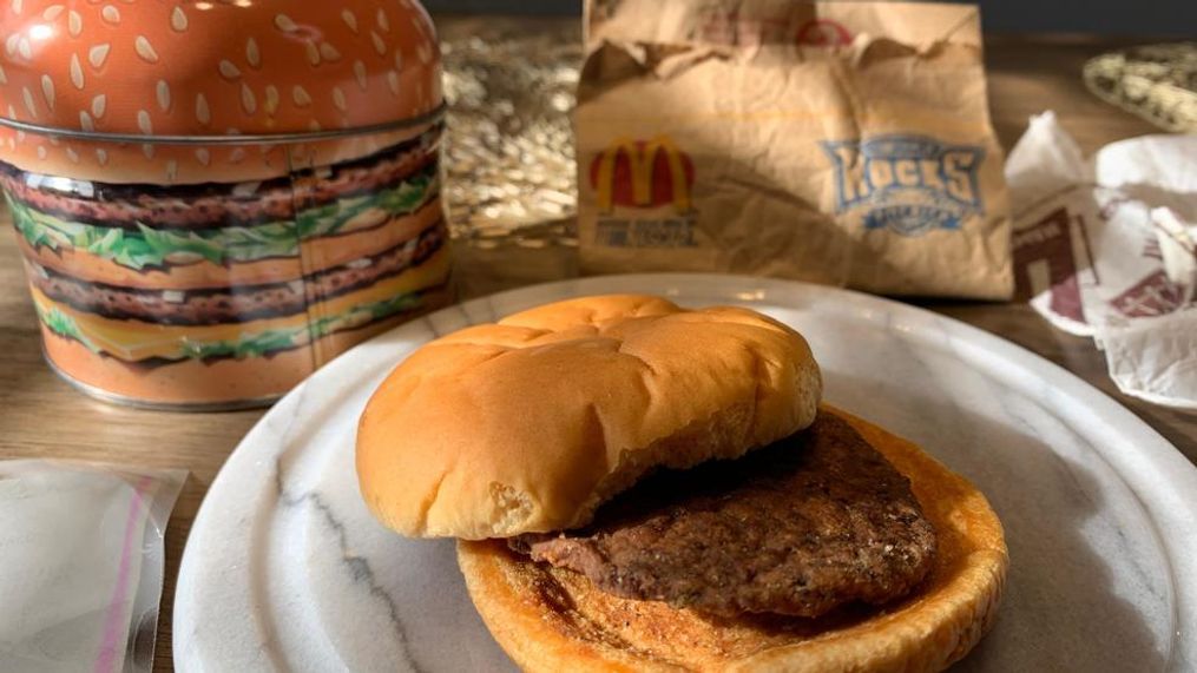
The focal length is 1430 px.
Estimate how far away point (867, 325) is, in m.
0.380
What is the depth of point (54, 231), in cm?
33.3
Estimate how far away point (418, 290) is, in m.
0.378
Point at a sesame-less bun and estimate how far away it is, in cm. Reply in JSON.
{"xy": [572, 410], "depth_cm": 27.5}
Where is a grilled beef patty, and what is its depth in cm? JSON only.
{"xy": [758, 530], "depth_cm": 26.9}
